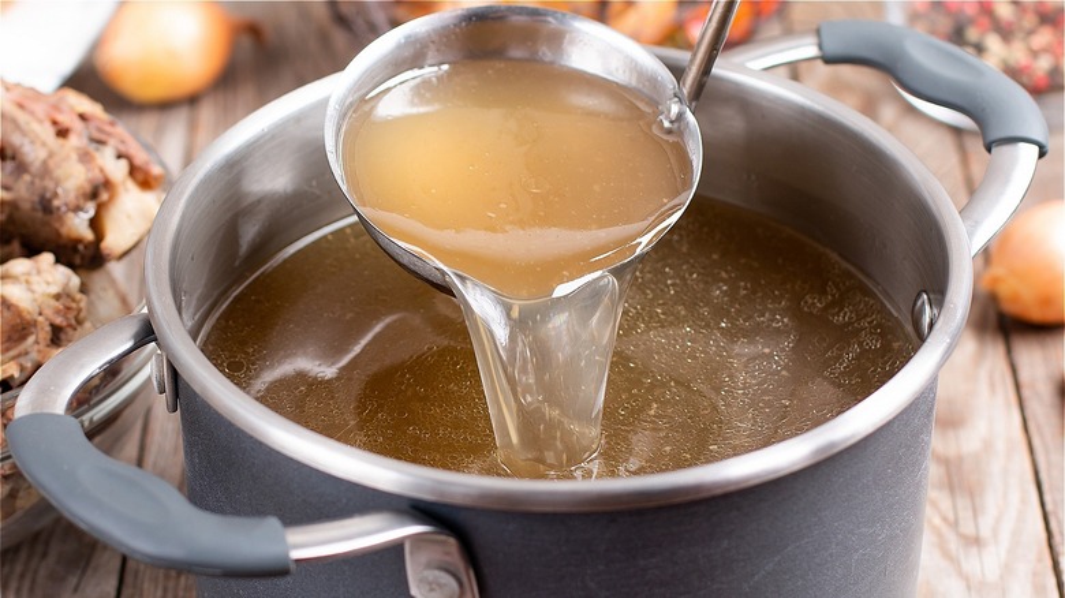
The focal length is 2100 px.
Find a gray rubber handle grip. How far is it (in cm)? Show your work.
Location: (141, 507)
Endpoints: (7, 438), (288, 572)
Size in pixels = √((288 − 7)² + (572 − 438)²) = 311 px
True size ≈ 8.4 cm
Depth = focal length × true size / size in pixels = 2100 × 8.4 / 311 = 56.7 cm
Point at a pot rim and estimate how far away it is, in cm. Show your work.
Location: (555, 492)
Endpoints: (159, 342), (950, 348)
Size in pixels = √((950 − 159)² + (348 − 342)²) = 791 px
True size ≈ 22.4 cm
Depth = focal length × true size / size in pixels = 2100 × 22.4 / 791 = 59.5 cm
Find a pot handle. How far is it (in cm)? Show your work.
Location: (942, 89)
Endpoints: (819, 26), (1032, 165)
Size in pixels = √((1032 − 819)² + (165 − 26)²) = 254 px
True size ≈ 8.9 cm
Depth = focal length × true size / size in pixels = 2100 × 8.9 / 254 = 73.6 cm
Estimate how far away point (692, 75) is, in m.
0.746
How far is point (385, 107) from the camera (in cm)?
74.8
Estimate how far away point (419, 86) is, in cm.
76.0
